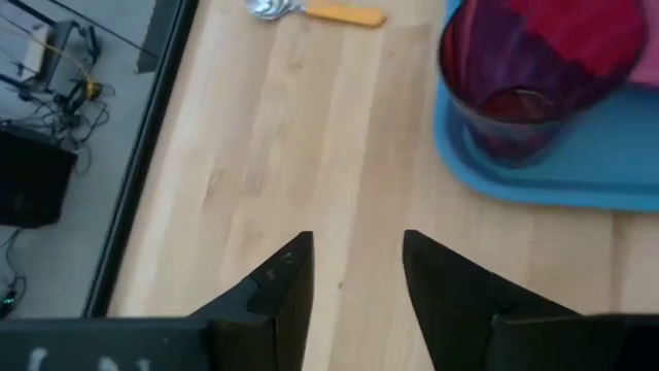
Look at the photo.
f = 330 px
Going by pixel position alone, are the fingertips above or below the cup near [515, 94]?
Below.
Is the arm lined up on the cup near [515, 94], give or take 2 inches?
No.
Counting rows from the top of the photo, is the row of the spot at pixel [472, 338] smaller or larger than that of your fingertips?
Larger.
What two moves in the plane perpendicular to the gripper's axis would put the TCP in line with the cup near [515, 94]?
Right 13.0 centimeters and up 3.7 centimeters.
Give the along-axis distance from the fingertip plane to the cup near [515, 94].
16.8 centimeters.
